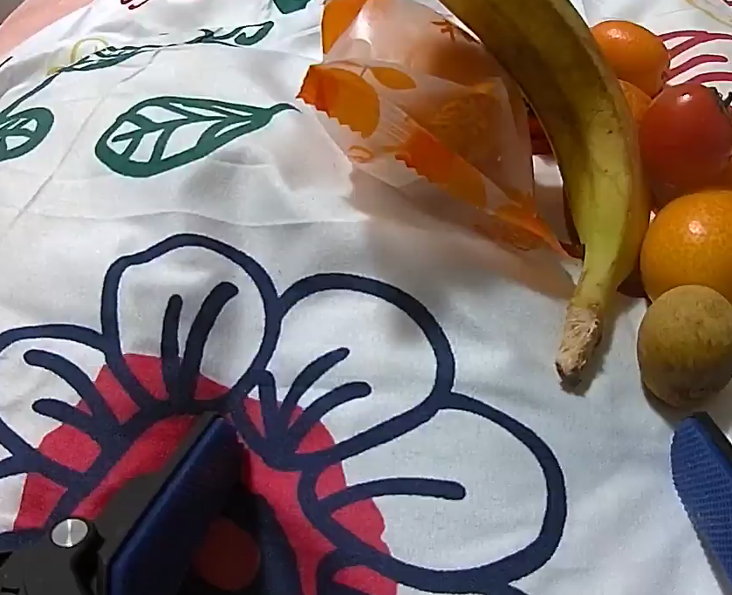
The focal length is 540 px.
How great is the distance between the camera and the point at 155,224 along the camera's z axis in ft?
0.427

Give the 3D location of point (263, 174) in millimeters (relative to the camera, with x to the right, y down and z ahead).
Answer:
(-28, -33, 141)

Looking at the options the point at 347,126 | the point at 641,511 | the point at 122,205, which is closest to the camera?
the point at 641,511

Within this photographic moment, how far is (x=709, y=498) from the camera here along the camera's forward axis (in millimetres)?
80

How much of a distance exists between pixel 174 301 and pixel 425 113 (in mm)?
72

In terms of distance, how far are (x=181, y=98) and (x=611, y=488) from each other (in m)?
0.170

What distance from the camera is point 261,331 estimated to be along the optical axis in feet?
0.397

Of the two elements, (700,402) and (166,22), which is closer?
(700,402)

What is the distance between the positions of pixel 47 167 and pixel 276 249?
0.088m

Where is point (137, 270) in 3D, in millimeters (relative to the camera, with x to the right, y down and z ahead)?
(-56, -6, 123)

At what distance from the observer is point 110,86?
177 millimetres

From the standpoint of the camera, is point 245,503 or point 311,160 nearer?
point 245,503

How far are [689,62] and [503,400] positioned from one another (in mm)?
204

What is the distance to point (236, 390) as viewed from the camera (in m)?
0.116

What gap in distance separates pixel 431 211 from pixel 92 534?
0.106 metres

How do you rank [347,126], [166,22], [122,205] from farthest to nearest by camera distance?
[166,22]
[122,205]
[347,126]

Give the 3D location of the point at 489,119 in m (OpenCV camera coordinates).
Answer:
(0.028, -0.041, 0.117)

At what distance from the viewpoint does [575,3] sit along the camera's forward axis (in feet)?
0.812

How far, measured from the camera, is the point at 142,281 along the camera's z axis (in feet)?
0.399

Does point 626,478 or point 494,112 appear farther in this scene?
point 494,112

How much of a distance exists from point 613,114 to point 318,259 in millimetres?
91

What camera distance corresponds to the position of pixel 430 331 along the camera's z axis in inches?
4.60

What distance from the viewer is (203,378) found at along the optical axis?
0.116 metres
